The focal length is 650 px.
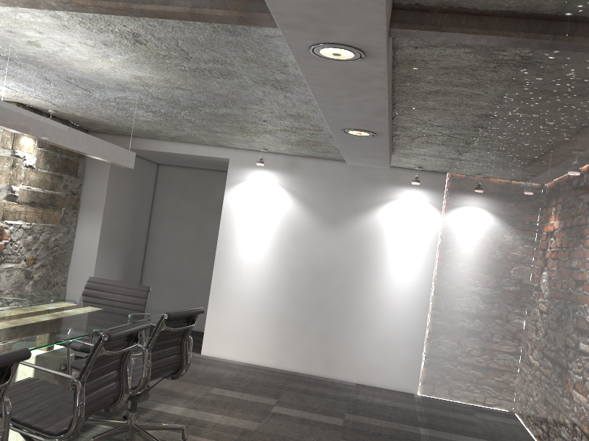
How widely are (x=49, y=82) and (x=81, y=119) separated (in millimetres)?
1707

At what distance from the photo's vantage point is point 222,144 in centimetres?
653

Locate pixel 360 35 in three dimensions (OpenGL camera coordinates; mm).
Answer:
(220, 619, -2180)

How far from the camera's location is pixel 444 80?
3.11m

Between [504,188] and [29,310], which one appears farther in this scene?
[29,310]

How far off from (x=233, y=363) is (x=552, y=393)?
5.10m

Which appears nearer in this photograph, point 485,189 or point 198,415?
point 485,189

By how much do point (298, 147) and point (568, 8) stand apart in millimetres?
4094

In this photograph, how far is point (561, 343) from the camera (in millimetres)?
1570

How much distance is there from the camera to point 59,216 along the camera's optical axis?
256 inches

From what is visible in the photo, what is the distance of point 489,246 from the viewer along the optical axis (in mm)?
2935

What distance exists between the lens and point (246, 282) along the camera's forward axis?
659 centimetres

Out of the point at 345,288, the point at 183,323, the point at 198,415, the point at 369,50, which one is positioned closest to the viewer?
the point at 369,50

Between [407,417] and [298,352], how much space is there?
1.47m

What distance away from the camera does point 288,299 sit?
6.52 metres

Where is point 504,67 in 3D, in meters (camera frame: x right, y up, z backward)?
(0.88, 0.65, -2.78)

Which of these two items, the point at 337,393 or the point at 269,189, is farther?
the point at 269,189

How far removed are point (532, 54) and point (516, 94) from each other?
0.87 feet

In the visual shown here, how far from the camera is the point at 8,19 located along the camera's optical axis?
3034 mm

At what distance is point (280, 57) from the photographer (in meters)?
3.07

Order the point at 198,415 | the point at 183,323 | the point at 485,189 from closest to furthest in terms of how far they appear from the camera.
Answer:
1. the point at 485,189
2. the point at 183,323
3. the point at 198,415

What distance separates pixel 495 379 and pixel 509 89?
4.43 feet

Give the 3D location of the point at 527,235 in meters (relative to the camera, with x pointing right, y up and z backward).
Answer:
(0.75, -0.05, -2.13)
